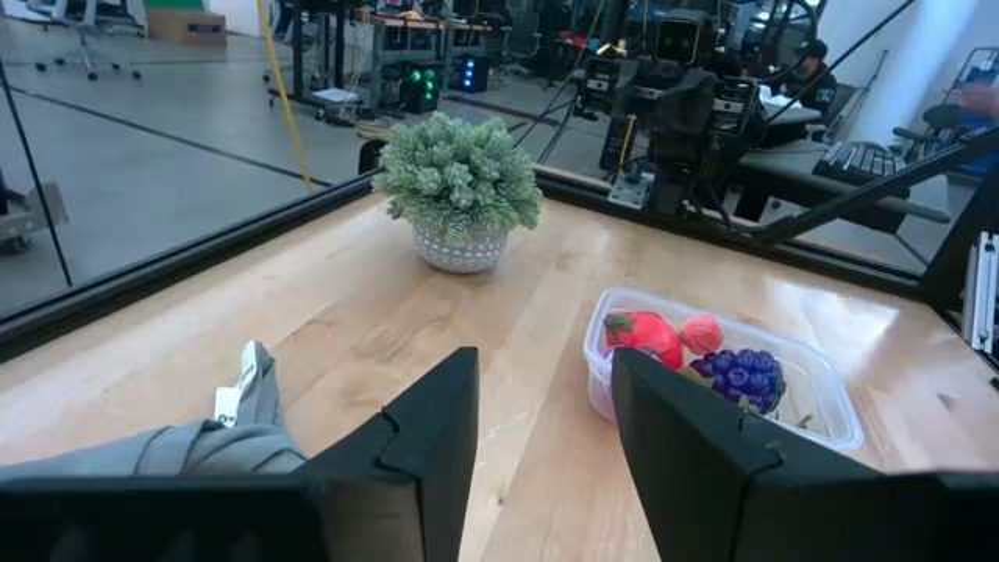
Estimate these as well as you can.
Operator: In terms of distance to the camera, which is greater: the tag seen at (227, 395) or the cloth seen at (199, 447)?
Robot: The tag
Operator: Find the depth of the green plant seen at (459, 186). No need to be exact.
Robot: Approximately 42 centimeters
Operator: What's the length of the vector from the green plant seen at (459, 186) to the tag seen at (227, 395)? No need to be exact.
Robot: Approximately 23 centimeters
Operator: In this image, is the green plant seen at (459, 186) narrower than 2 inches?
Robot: No
